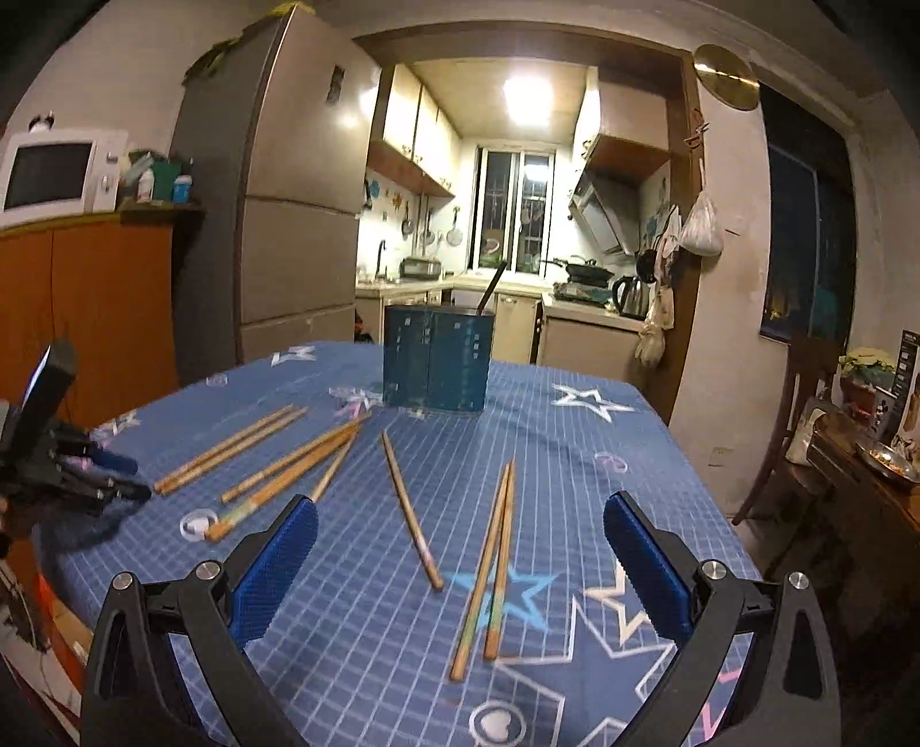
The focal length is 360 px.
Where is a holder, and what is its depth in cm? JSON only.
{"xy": [437, 365], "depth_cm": 46.4}
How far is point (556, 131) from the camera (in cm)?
245.6
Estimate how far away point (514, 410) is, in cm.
51.1
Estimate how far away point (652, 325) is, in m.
1.266
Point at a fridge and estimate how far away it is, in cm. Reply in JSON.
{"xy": [294, 207], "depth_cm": 85.6}
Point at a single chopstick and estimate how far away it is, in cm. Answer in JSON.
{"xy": [410, 513], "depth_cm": 27.0}
